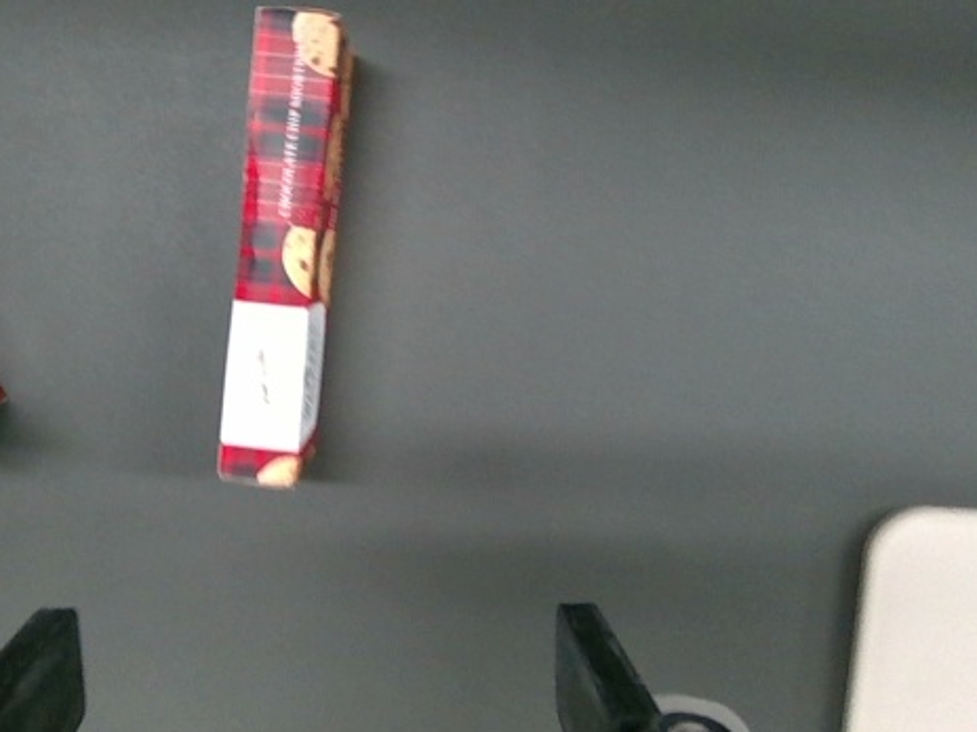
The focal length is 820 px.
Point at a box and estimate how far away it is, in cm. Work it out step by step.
Pixel: (285, 306)
Opposite edges: (267, 485), (307, 9)
Span in pixels = sqrt((307 - 267)**2 + (485 - 9)**2) = 478 px
Physical span ~ 23.1 cm
Distance = focal length * physical span / span in pixels = 820 * 23.1 / 478 = 39.6 cm
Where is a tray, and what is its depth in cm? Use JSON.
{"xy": [954, 676], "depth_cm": 50.1}
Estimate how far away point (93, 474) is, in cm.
48.7
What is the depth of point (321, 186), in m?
0.396
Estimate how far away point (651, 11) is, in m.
0.463
